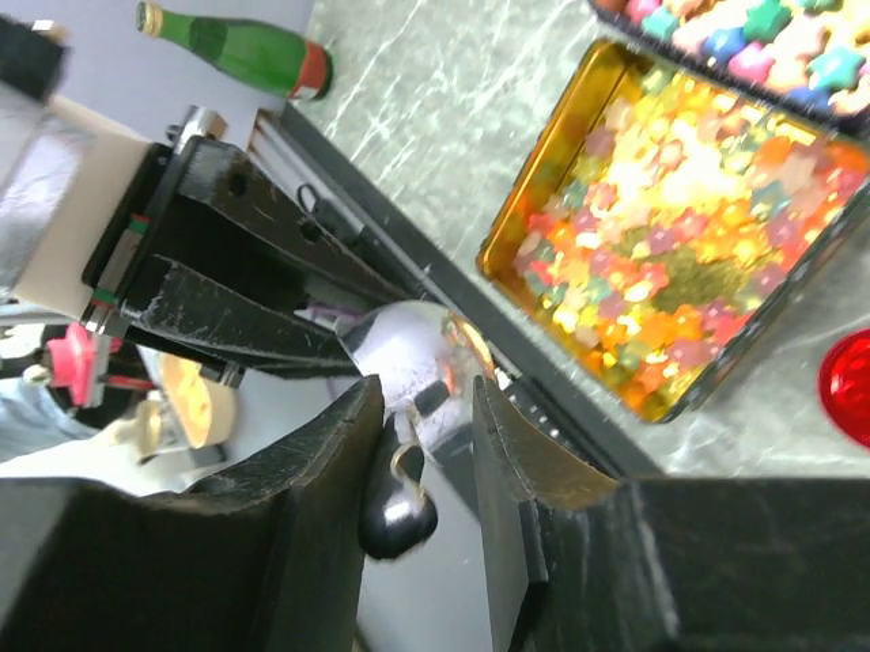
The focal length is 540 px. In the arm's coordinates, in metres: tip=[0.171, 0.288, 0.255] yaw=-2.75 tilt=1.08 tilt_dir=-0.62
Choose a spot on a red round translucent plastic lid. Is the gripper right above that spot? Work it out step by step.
Red round translucent plastic lid: at (844, 374)
Where the gripper would land: (720, 346)
Error right in the picture ≈ 0.059 m
Error up in the picture ≈ -0.011 m
Picture right, in the arm's axes = (cos(yaw), sin(yaw)) = (cos(-2.75), sin(-2.75)) = (-0.924, -0.382)
Picture up, in the arm's axes = (-sin(yaw), cos(yaw)) = (0.382, -0.924)
Move = error right × picture right + error up × picture up = 0.059 × (-0.924, -0.382) + (-0.011) × (0.382, -0.924) = (-0.059, -0.012) m
Goal = tip + move = (0.171, 0.288) + (-0.059, -0.012) = (0.112, 0.276) m
Length of the move = √((-0.059)² + (-0.012)²) = 0.060 m
Lined up (within 0.02 m)? 0.060 ≥ 0.02, so no
